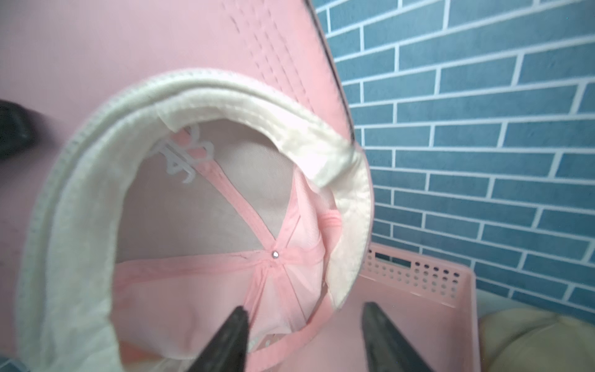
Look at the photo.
Left of the end effector or right of it, where's the cream sweatband at (x=225, y=93)? Format: JSON
Answer:
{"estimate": "left"}
How much more must the gripper move forward for its fingers to be level with the cream sweatband at (x=225, y=93) in millimetres? Format: JSON
Answer:
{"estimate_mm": 39}
Which way, up or down in the wrist camera picture, should the jaws move so they point straight at the cream sweatband at (x=225, y=93)? Format: JSON
Answer:
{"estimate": "up"}
